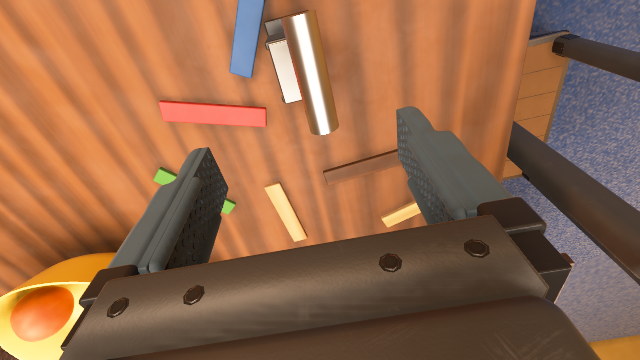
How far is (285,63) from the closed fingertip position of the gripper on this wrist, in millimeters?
174

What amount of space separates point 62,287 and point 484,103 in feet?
2.32

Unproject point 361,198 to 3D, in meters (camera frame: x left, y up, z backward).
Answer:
(-0.068, -0.030, -0.472)

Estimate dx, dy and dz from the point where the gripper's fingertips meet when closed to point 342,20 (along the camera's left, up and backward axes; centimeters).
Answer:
(-3.2, 16.0, -16.5)

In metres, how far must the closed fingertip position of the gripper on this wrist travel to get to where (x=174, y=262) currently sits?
0.08

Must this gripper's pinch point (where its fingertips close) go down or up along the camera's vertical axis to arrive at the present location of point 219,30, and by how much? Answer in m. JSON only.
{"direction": "up", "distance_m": 0.149}

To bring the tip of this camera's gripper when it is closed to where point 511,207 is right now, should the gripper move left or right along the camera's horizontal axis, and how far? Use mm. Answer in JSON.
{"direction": "right", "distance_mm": 58}

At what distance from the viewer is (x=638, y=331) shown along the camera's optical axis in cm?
255.1

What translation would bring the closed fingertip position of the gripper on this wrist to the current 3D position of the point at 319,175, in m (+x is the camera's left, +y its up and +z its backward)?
(-0.006, -0.008, -0.287)

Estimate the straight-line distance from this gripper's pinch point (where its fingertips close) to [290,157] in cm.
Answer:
26.8

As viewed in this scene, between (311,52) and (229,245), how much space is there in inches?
15.08

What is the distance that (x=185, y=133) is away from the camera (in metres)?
0.39

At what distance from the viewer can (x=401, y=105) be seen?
0.38 metres

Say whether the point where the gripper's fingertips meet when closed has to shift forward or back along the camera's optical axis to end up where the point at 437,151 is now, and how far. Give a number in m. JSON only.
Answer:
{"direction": "back", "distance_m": 0.047}

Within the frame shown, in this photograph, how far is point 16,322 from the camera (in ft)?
1.39

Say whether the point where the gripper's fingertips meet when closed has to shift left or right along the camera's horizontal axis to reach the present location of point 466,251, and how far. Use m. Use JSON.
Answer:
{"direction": "right", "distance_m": 0.037}

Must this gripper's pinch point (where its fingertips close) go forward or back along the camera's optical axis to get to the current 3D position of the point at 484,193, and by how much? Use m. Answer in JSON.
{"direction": "back", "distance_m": 0.069}

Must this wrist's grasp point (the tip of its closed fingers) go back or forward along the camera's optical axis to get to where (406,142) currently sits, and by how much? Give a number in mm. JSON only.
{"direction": "back", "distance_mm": 20}

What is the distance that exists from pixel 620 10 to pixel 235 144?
1.43 m

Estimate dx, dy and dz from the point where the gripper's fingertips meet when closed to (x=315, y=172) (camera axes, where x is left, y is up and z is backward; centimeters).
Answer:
(0.0, -0.4, -28.4)
